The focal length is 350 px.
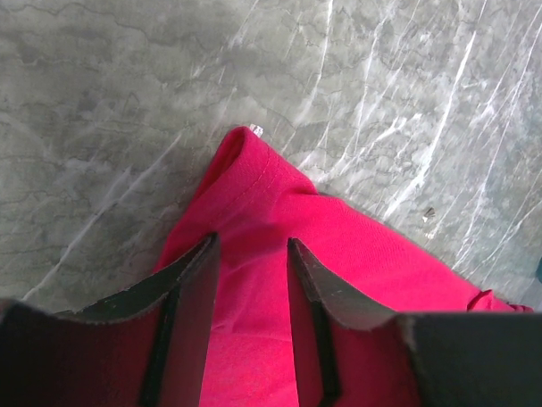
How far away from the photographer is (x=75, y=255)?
0.120 metres

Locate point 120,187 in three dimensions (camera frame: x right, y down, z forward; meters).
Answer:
(-0.053, -0.005, 0.122)

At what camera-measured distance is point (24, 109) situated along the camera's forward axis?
98 millimetres

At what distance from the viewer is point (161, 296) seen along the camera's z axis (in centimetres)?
8.2

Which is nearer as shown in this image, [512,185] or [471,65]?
[471,65]

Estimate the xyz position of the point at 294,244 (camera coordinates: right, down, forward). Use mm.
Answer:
(9, 15, 133)

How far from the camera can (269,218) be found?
160 millimetres

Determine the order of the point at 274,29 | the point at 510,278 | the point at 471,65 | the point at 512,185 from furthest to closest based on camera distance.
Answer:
the point at 510,278, the point at 512,185, the point at 471,65, the point at 274,29

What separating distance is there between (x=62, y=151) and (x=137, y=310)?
6.4 centimetres

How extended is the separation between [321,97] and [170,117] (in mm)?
73

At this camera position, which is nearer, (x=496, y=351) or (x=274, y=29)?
(x=496, y=351)

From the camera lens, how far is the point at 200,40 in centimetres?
12.1

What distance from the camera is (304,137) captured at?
0.543 feet

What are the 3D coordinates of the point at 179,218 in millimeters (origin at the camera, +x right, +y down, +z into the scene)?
(-37, 6, 140)

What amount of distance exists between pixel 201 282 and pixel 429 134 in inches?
7.41

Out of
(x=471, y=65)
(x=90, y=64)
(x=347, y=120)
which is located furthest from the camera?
(x=471, y=65)

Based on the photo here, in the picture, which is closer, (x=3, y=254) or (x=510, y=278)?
(x=3, y=254)

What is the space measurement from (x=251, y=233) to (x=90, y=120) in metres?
0.081

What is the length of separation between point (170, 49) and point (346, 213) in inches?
4.77

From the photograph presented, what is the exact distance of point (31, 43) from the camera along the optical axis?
0.094 metres

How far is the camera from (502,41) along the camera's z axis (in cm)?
24.7

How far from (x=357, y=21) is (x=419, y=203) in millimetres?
142

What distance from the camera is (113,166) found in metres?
0.118
